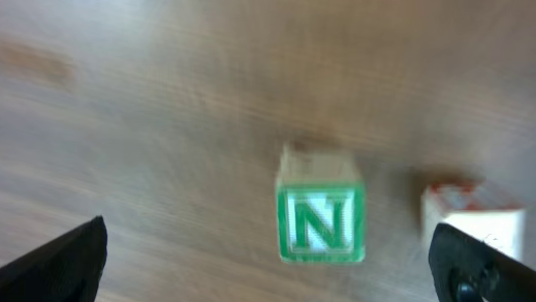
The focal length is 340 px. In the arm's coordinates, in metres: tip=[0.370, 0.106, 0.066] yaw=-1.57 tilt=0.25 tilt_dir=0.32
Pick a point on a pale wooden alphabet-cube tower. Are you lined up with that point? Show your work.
Pale wooden alphabet-cube tower: pixel (320, 190)
Where the gripper would land: (273, 206)
Error right in the picture ≈ 0.016 m
Error up in the picture ≈ 0.007 m
Picture right, in the arm's axes = (cos(yaw), sin(yaw)) = (cos(-1.57), sin(-1.57)) = (0.001, -1.000)
Picture up, in the arm's axes = (-sin(yaw), cos(yaw)) = (1.000, 0.001)
Move = error right · picture right + error up · picture up = 0.016 · (0.001, -1.000) + 0.007 · (1.000, 0.001) = (0.007, -0.016) m
New position = tip + move = (0.370, 0.106) + (0.007, -0.016) = (0.377, 0.090) m
Distance to move = √(0.007² + (-0.016)²) = 0.017 m
Lined up (within 0.02 m)? 0.017 < 0.02, so yes
